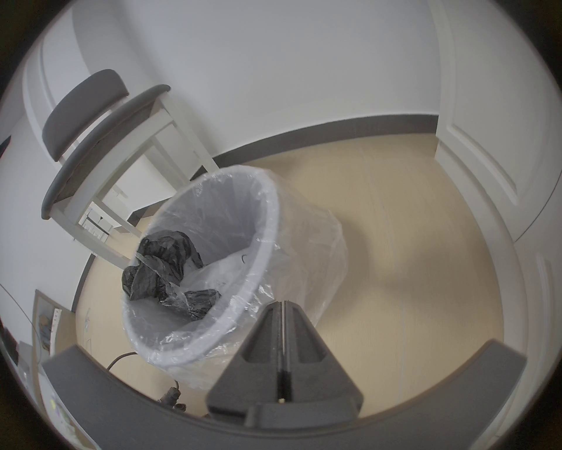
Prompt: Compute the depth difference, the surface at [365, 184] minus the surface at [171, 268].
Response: 0.245 metres

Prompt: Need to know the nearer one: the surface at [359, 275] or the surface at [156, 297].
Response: the surface at [156, 297]

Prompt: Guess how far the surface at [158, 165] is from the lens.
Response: 0.534 metres

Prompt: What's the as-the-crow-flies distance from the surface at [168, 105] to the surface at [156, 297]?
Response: 0.379 metres

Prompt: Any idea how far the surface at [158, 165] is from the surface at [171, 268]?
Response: 0.641 metres

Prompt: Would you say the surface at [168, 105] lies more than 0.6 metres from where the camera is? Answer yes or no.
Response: no

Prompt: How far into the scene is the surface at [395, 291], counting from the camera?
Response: 0.228 metres

